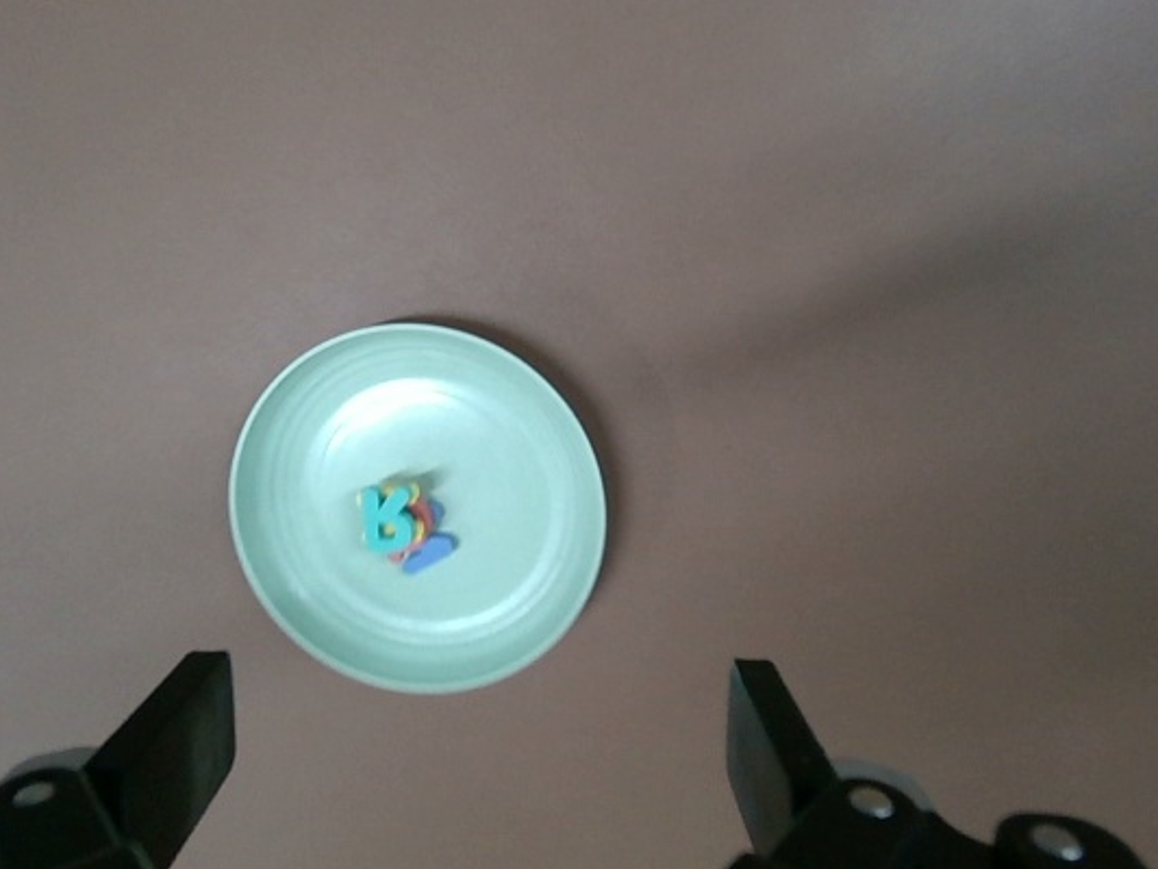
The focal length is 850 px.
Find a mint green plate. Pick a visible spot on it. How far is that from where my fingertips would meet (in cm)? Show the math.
Where the fingertips would meet: at (484, 701), depth ≈ 16.4 cm
Mint green plate: at (431, 405), depth ≈ 44.9 cm
Ahead = object depth - fingertip depth = 44.9 - 16.4 = 28.5 cm
Right of the fingertips ≈ -4.6 cm
Down from the fingertips ≈ -5.0 cm
Total distance = sqrt(ahead^2 + right^2 + down^2) = sqrt(28.5^2 + (-4.6)^2 + (-5.0)^2) = 29.3 cm
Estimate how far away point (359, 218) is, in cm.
43.9
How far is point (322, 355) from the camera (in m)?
0.434
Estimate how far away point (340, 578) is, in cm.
47.1
